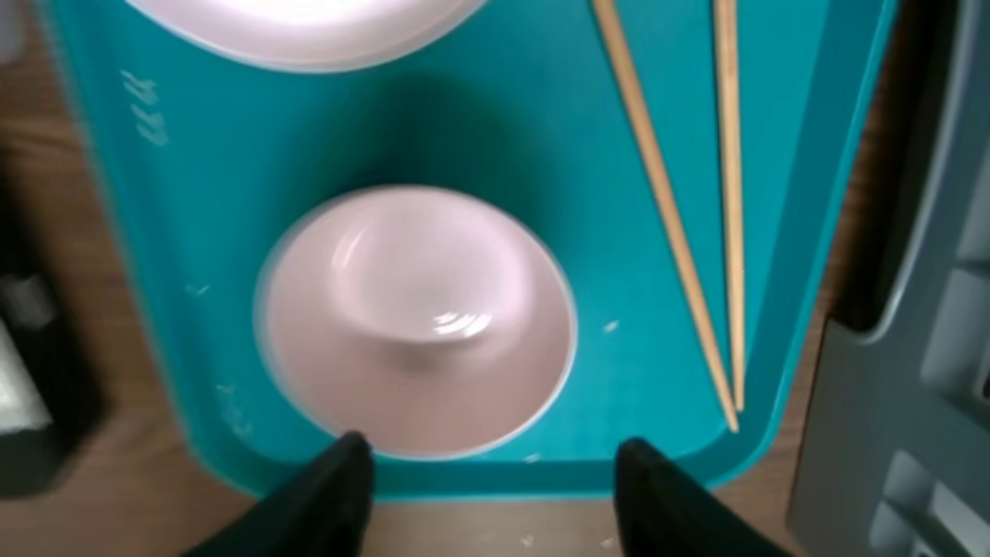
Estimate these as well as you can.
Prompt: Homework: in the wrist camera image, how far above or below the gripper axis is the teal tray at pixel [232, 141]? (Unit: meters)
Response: In the wrist view, the vertical jog that puts the tool tip in line with the teal tray at pixel [232, 141] is 0.033 metres up.

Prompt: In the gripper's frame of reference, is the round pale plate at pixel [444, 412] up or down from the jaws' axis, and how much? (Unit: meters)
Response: The up/down move of the end effector in its own frame that lines it up with the round pale plate at pixel [444, 412] is 0.084 metres down.

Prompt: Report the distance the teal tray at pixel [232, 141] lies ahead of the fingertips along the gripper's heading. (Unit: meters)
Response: Depth-wise, along the approach, the teal tray at pixel [232, 141] lies in front of the fingers by 0.140 metres.

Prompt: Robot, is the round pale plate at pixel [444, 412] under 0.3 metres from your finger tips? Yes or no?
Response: Yes.

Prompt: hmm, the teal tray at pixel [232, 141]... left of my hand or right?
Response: From the hand's current position, the teal tray at pixel [232, 141] is to the left.

